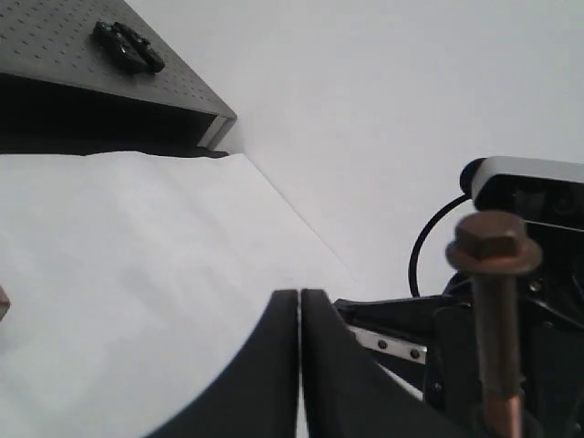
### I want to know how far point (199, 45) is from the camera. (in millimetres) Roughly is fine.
approximately 897 millimeters

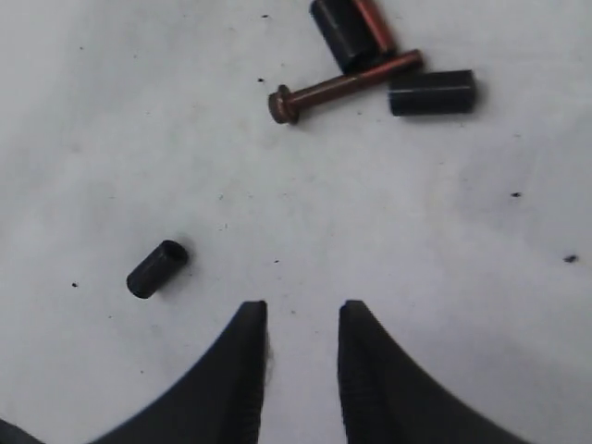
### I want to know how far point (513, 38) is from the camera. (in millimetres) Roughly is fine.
approximately 195 millimeters

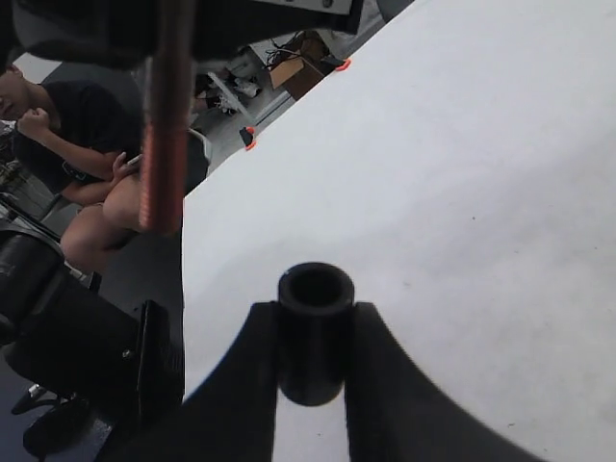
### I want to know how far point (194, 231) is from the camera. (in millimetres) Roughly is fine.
approximately 597 millimeters

